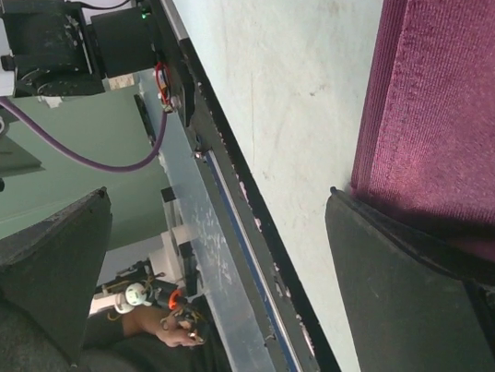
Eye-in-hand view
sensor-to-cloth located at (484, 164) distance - 81 mm
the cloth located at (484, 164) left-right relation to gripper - right
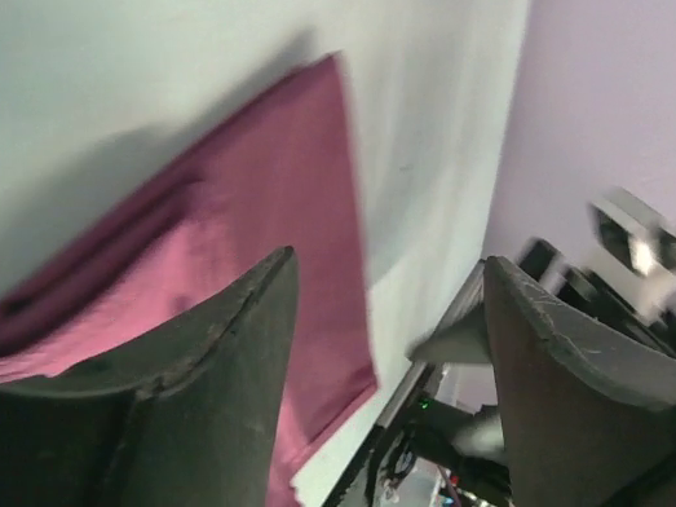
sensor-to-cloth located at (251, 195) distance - 211 mm
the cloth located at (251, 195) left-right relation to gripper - left
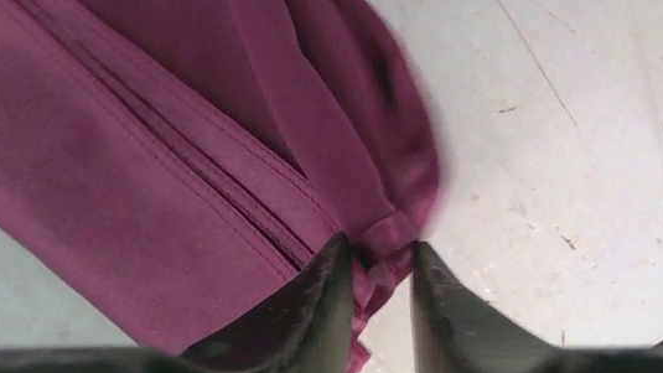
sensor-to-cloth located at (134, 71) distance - 197 mm
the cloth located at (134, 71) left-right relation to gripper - left
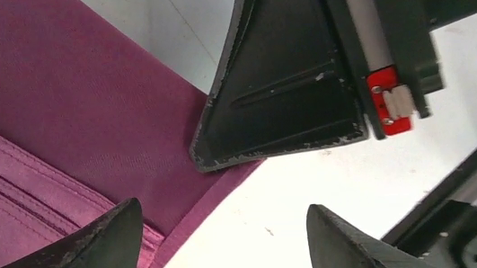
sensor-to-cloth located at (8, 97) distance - 179 mm
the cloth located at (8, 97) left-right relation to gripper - left
